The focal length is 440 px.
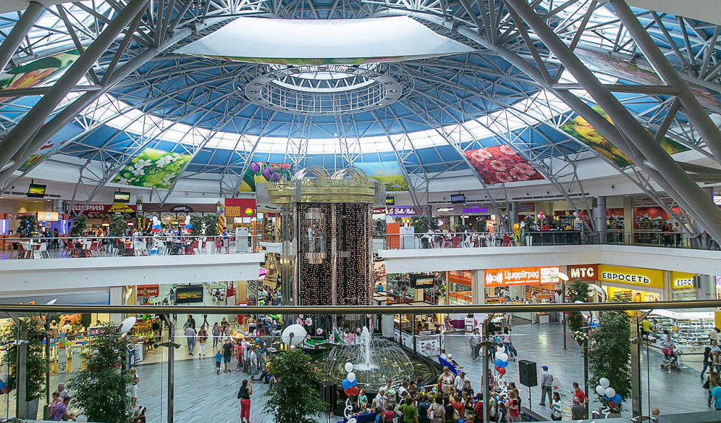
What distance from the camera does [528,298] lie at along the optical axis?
3161 cm

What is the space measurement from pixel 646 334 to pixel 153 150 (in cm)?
3495

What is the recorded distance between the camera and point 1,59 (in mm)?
6744

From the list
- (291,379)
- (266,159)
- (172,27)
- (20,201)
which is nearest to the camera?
(291,379)

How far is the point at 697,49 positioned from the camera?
15.8 m

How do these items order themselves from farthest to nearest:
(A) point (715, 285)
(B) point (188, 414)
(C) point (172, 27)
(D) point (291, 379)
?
(A) point (715, 285), (C) point (172, 27), (D) point (291, 379), (B) point (188, 414)

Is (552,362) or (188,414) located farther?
(552,362)

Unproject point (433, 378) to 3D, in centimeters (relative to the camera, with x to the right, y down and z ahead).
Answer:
(128, 297, 803)

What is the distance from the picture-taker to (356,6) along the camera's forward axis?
19.2 metres

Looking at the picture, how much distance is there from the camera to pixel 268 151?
40127mm

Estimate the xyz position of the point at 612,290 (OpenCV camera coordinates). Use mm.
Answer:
(15825, 4973, 29654)

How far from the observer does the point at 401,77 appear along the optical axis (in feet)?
83.6

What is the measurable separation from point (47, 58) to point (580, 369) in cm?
1545

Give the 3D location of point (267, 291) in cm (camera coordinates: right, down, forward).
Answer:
(-532, 452, 2462)

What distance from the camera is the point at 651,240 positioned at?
1073 inches

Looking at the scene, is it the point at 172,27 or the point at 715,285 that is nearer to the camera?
the point at 172,27

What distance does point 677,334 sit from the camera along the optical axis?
393 cm

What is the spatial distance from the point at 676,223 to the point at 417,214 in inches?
791

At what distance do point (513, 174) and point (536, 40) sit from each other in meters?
17.2

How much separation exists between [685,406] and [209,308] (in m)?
3.81

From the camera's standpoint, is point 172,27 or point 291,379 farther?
point 172,27

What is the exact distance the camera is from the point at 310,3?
18350 mm

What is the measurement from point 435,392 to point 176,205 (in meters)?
37.9
